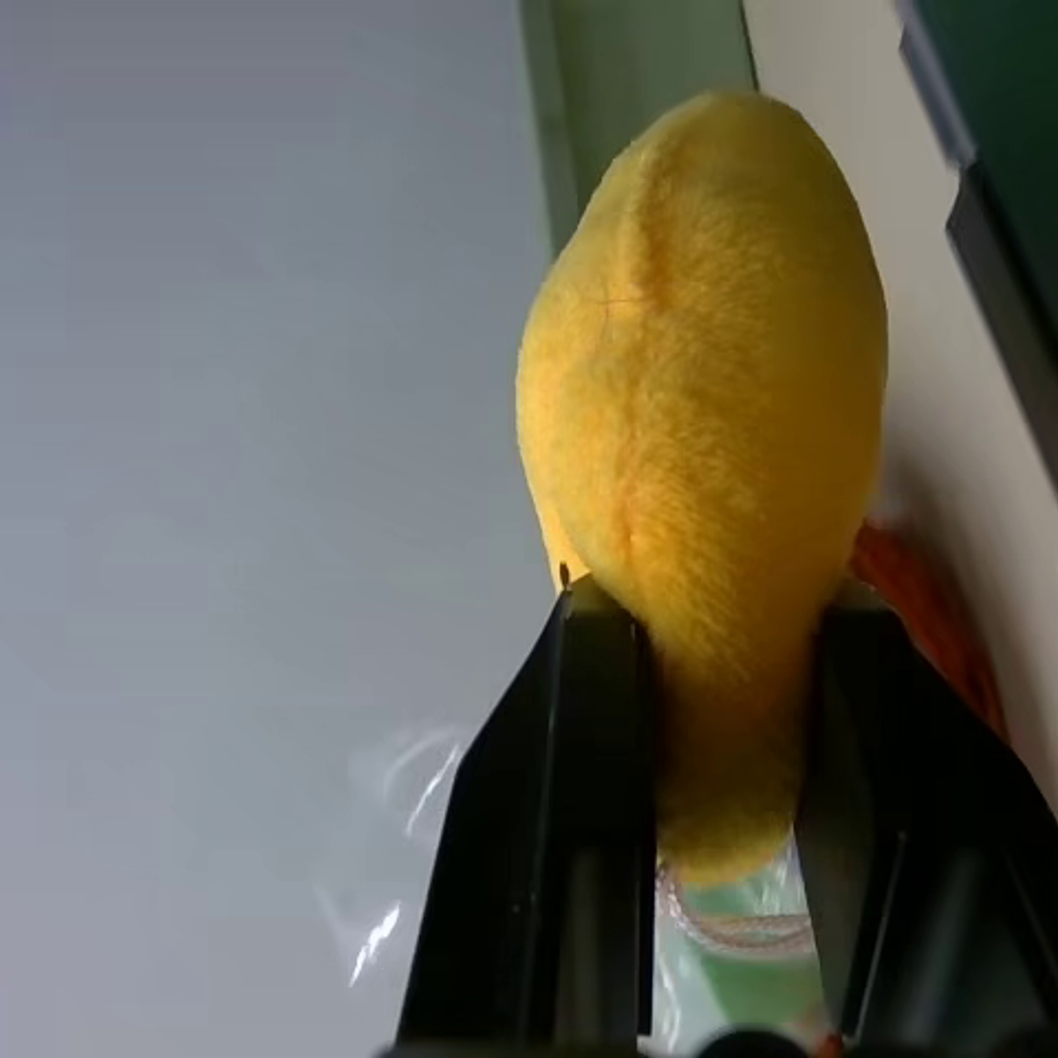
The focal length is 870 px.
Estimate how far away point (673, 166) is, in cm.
8.3
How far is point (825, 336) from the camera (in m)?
0.077
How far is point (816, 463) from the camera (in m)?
0.076
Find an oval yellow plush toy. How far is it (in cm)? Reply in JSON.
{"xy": [702, 364], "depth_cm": 7.5}
